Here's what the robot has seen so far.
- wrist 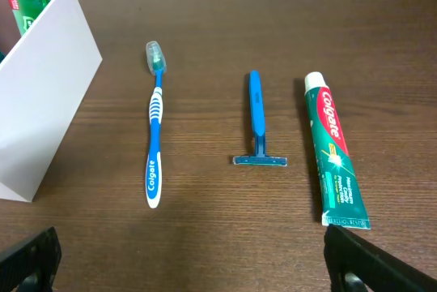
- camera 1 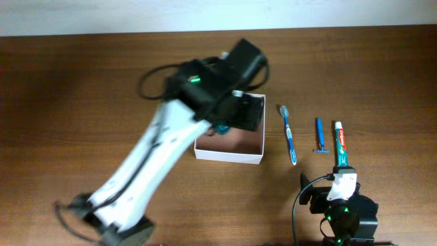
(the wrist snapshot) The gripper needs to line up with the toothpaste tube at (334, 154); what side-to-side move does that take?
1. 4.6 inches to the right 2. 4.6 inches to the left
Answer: 1.
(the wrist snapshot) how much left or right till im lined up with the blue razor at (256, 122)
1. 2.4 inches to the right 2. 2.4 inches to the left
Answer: 1.
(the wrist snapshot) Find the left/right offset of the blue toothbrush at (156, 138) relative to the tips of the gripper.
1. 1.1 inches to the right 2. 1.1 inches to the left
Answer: 2.
